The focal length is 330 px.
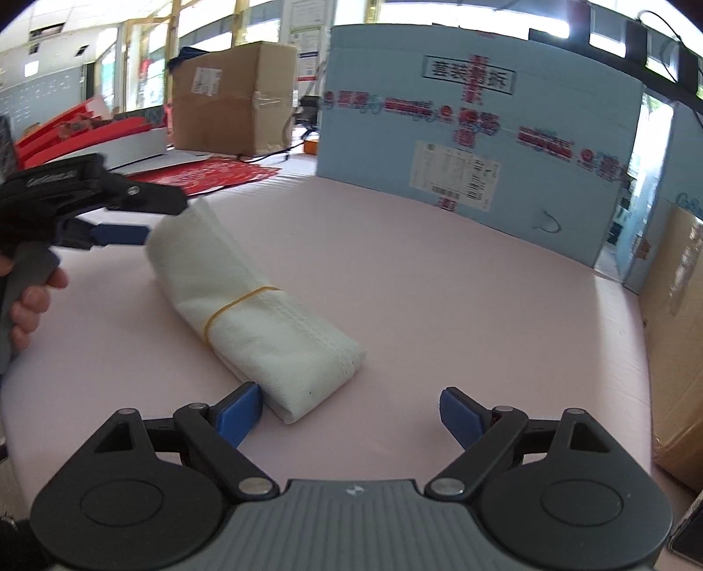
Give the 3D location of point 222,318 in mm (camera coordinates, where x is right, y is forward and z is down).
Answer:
(-76, 182, 3)

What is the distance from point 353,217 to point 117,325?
0.945 feet

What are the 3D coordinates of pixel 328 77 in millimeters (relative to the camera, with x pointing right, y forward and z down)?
(-40, 442, -387)

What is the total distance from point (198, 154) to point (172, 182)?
0.996 ft

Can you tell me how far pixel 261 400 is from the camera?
14.3cm

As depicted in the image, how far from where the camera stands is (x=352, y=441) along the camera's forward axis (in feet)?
0.502

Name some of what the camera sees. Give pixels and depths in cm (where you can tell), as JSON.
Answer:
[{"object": "yellow rubber band", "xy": [238, 300]}, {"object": "light blue carton", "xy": [479, 123], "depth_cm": 36.8}, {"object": "pink table cover", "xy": [440, 281], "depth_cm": 28.5}, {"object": "brown cardboard box", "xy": [233, 97], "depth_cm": 61.3}]

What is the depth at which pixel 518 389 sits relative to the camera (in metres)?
0.188

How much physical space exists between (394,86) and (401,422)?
459 mm

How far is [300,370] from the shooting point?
0.151 meters

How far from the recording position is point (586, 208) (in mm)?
336

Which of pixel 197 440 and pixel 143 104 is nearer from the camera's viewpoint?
pixel 197 440

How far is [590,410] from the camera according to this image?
172 mm

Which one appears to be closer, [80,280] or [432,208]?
[80,280]

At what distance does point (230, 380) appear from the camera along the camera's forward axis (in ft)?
0.570

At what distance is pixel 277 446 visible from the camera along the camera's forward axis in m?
0.145

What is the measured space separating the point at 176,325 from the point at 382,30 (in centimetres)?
48.9
